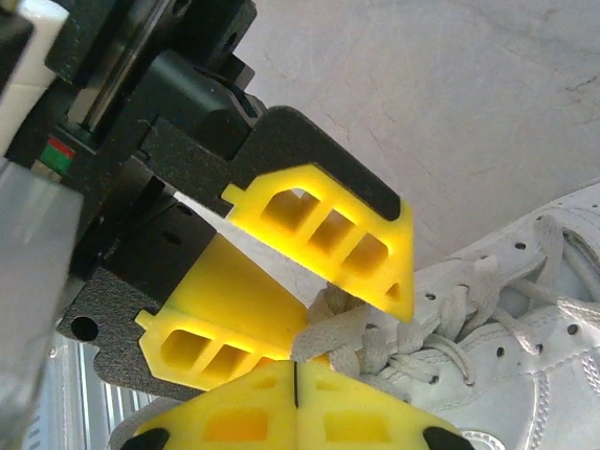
Checking: how far is pixel (48, 429) from my camera right now, in centimetres? Reply in plain English.

About 35.1 cm from the camera.

depth check: pixel (385, 390) beyond pixel (248, 407)?

Yes

Tell me the distance between the camera and pixel (484, 276). (Unit: centimetres) Reply in plain English.

Roughly 14.5 cm from the viewpoint.

Pixel (250, 379) — depth, in centimetres? Reply in plain English.

That's 8.1 cm.

